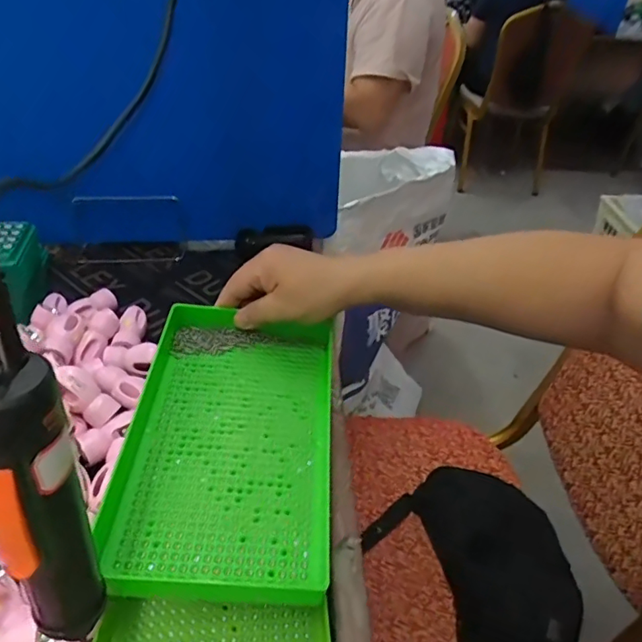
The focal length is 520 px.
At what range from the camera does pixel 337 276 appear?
440 millimetres

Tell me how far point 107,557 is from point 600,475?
0.633m

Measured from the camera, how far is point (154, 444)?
398 millimetres

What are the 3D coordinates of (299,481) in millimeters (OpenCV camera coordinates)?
(-16, 119, 387)

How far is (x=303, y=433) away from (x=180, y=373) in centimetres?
12.1

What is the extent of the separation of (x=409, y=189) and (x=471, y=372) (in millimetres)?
775

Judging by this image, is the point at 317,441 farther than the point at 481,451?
No

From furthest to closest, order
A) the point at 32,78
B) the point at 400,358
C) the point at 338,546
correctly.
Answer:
1. the point at 400,358
2. the point at 32,78
3. the point at 338,546

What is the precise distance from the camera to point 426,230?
103.9 cm

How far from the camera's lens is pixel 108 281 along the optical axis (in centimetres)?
69.8

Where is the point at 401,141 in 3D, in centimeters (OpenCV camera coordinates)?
(20.8, -46.2, 133.7)

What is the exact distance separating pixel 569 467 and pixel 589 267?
47.0 cm

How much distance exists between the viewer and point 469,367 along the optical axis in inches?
59.05

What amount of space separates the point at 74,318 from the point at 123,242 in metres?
0.254

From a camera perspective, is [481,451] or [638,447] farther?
[481,451]

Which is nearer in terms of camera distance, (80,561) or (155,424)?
(80,561)

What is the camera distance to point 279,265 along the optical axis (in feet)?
1.456

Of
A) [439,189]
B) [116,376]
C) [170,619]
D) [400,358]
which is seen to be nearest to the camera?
[170,619]

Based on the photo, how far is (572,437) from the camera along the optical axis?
30.22 inches

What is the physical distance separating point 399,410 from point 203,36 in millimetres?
1051

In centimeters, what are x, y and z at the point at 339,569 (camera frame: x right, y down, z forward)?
(1.4, 18.9, 39.6)

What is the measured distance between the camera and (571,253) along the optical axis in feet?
1.323

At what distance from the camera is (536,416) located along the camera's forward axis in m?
0.877
